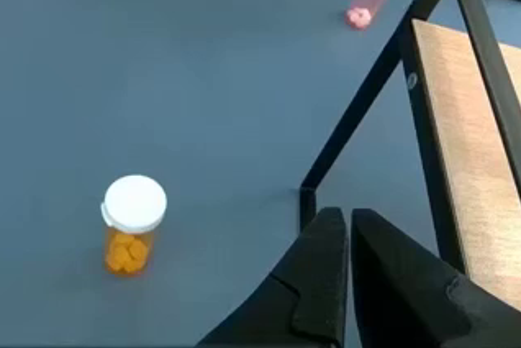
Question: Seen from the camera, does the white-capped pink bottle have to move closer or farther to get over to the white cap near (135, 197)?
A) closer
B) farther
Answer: A)

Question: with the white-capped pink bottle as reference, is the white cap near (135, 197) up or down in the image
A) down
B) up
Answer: A)

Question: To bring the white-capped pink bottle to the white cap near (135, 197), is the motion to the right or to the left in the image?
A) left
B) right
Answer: A)

